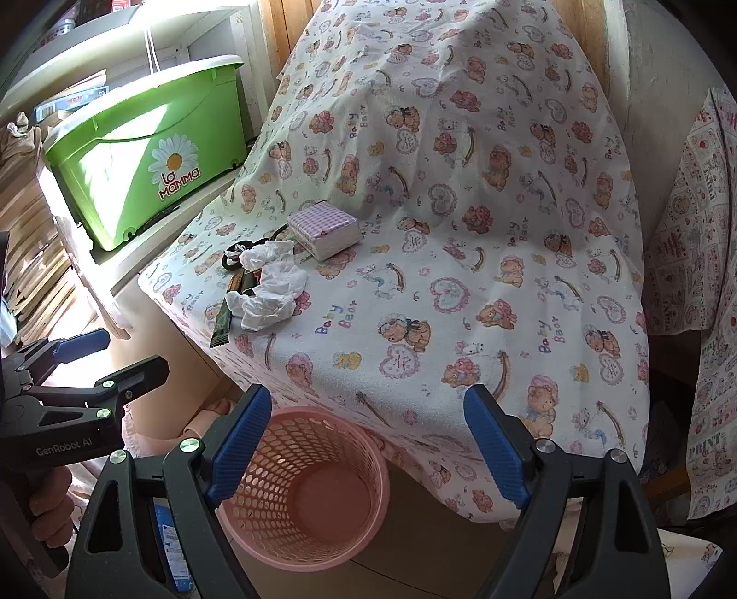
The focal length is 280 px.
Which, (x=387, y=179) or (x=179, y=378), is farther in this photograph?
(x=179, y=378)

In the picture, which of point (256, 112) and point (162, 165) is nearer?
point (162, 165)

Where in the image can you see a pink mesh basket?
[285,442]

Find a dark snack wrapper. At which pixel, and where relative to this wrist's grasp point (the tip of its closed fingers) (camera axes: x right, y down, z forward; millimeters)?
(222, 322), offset (-124, -26, 87)

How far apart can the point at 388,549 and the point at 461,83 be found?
2.254 feet

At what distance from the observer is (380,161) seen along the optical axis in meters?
0.28

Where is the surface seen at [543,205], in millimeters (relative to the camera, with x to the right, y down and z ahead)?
(182, -109, 238)

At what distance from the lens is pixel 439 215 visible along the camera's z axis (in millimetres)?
283

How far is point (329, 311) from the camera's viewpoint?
0.22 meters

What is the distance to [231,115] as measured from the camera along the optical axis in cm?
45.2

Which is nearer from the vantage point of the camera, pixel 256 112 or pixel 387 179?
pixel 387 179

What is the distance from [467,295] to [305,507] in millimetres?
512

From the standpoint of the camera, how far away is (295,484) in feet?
1.59

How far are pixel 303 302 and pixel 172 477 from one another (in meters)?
0.19

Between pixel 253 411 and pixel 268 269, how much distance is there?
0.526ft

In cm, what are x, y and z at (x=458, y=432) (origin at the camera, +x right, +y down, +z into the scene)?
(5.3, 7.1, 14.9)

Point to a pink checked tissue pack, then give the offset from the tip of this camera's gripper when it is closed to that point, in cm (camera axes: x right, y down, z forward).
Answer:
(324, 227), offset (-4.3, -11.6, 13.2)

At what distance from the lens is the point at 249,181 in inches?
13.53

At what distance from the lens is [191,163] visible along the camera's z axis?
0.43 metres

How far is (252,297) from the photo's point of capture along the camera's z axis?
0.22 metres
